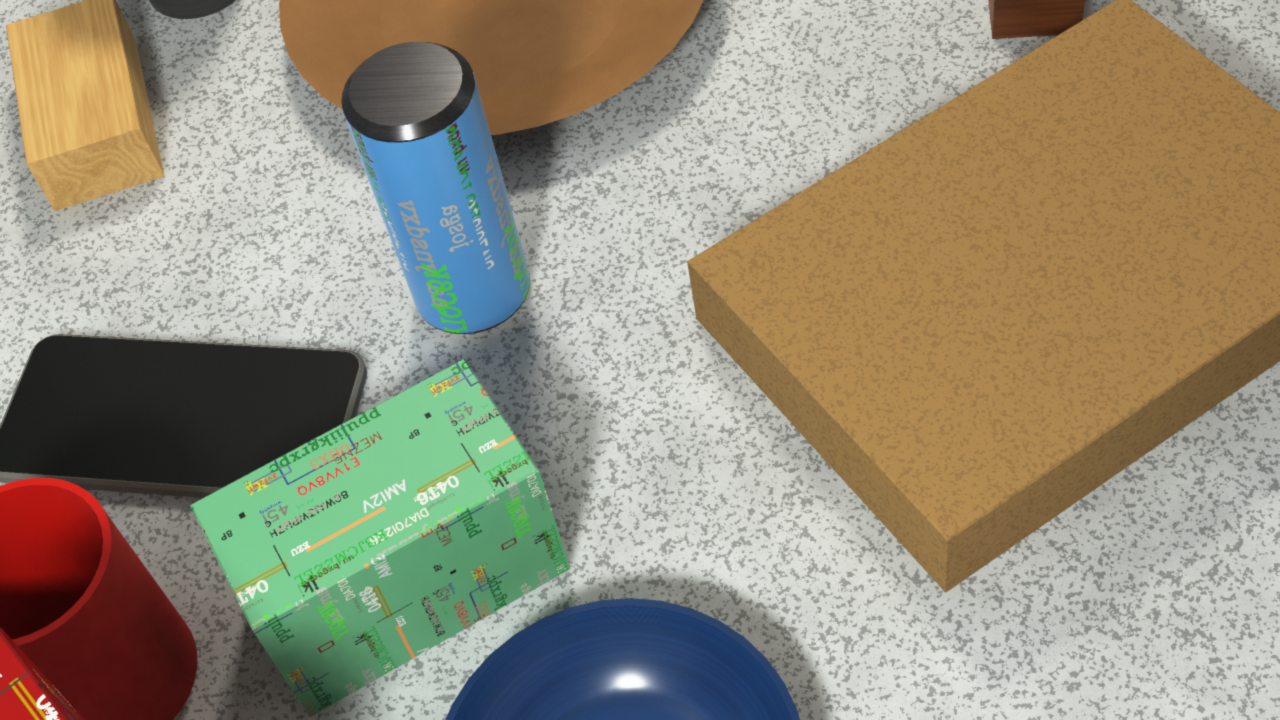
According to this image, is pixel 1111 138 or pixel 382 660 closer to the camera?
pixel 382 660

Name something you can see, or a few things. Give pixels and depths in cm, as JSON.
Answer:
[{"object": "can", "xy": [438, 184], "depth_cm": 70.0}, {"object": "box", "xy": [384, 536], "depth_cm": 63.9}]

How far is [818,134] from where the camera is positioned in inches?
32.57

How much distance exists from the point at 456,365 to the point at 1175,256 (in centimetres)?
29.0

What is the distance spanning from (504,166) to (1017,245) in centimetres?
25.2

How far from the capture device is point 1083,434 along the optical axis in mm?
668

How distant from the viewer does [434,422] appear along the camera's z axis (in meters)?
0.67

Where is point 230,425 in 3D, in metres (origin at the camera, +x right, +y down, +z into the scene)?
(-0.176, 0.028, 0.761)

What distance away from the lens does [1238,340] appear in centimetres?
68.4

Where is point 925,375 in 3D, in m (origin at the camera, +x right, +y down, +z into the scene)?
(0.111, 0.006, 0.692)

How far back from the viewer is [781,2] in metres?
0.88

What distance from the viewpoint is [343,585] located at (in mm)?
634

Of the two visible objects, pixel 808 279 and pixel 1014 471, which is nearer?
pixel 1014 471

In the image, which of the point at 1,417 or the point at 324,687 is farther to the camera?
the point at 1,417

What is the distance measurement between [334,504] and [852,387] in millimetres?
204

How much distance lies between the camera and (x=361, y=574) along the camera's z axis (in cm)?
63.5

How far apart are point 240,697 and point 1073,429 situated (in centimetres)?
33.8

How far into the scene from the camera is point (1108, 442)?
2.217 feet
